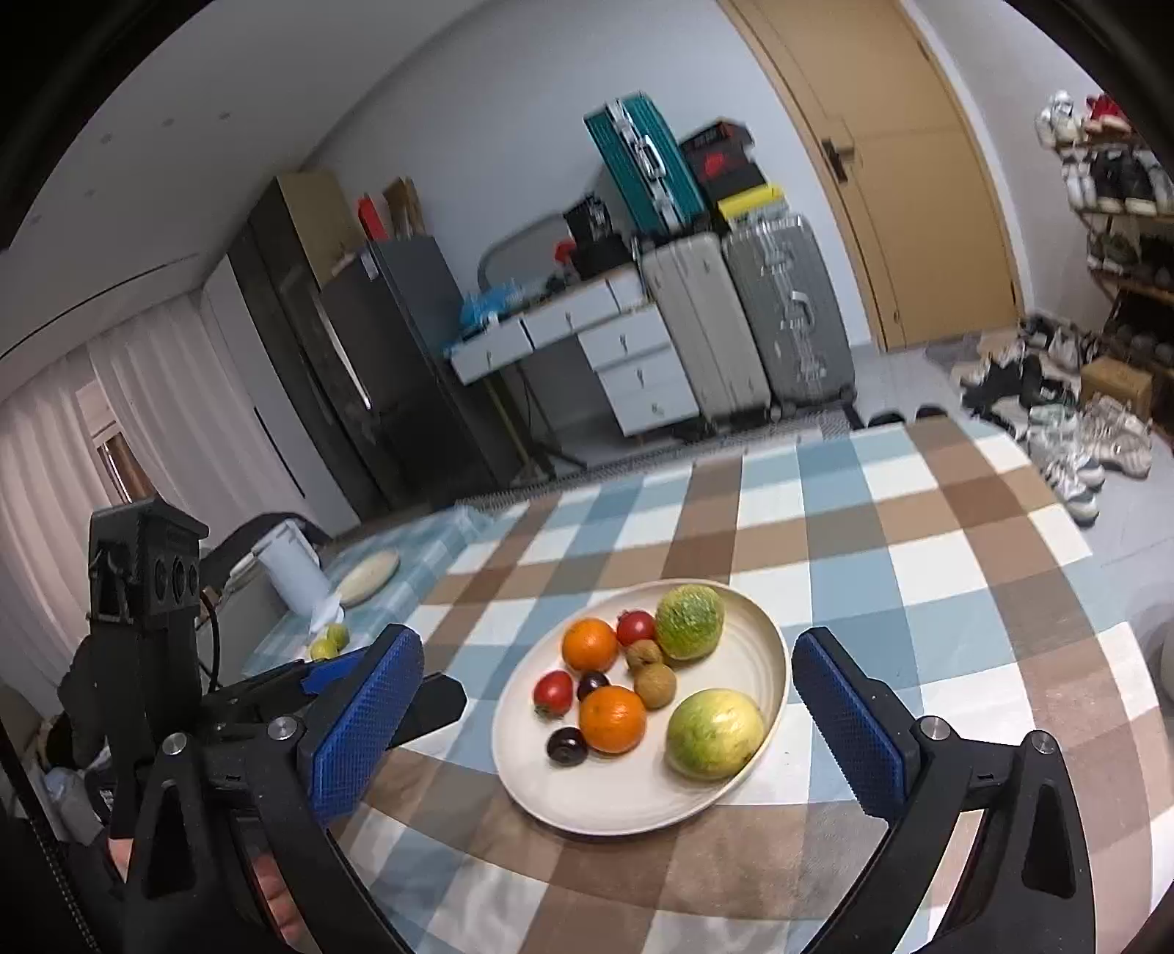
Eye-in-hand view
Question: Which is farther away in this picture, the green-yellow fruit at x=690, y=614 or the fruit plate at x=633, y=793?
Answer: The green-yellow fruit.

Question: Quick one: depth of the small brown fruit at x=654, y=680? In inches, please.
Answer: 10.2 in.

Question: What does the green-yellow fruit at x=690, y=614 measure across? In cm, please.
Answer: 4.4 cm.

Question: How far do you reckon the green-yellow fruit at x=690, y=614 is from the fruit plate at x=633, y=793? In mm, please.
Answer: 116 mm.

